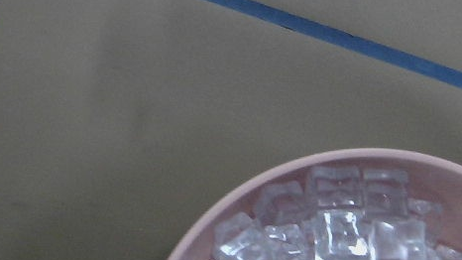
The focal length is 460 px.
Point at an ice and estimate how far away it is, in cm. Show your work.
Location: (282, 204)
Edges: (254, 207), (305, 200)
Apparent size = √((305 - 254)² + (207 - 200)²) = 51 px
Real size ≈ 2.7 cm
Depth = focal length × real size / apparent size = 460 × 2.7 / 51 = 24.4 cm
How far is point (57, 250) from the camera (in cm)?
29.5
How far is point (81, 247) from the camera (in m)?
0.29
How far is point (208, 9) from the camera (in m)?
0.30
